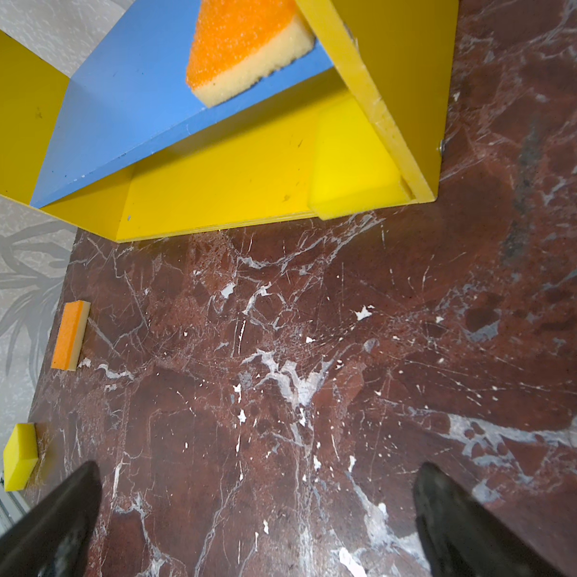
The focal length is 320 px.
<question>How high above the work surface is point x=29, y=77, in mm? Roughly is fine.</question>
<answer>It's 189 mm up.</answer>
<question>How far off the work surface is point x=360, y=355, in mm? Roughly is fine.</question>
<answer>It's 0 mm up.</answer>
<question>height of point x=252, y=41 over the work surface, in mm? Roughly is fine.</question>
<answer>It's 162 mm up.</answer>
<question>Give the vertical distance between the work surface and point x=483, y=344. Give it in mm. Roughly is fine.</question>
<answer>It's 0 mm up.</answer>
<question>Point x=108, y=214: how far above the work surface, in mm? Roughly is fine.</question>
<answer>It's 34 mm up.</answer>
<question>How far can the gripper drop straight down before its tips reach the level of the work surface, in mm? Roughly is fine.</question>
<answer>The drop is 156 mm.</answer>
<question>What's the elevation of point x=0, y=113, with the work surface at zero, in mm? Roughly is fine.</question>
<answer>Its height is 205 mm.</answer>
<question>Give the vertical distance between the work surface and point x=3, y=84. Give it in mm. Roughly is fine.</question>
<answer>It's 211 mm up.</answer>
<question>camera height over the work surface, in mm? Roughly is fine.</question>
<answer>It's 235 mm up.</answer>
